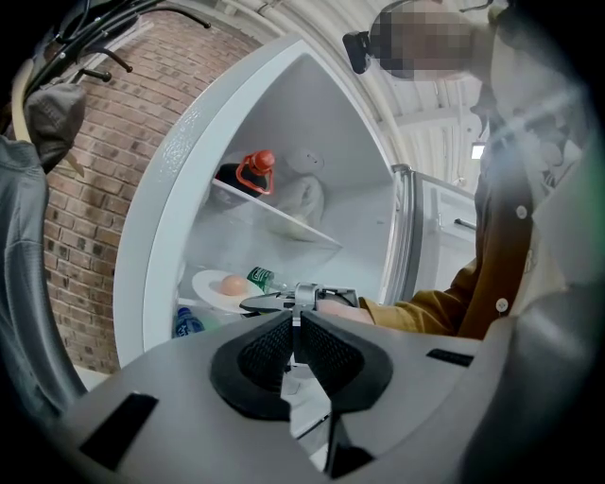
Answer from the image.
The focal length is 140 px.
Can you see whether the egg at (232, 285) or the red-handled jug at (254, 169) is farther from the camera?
The egg is the more distant one.

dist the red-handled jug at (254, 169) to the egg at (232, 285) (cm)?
It comes to 21.2cm.

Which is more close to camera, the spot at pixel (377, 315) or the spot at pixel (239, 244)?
The spot at pixel (377, 315) is in front.

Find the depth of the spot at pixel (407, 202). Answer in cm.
Close to 34.6cm.

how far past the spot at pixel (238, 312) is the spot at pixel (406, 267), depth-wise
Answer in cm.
Estimated 10.2cm.

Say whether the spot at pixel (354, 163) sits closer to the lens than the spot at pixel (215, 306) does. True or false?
false

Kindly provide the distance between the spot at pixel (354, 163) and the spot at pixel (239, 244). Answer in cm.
Close to 46.8cm.

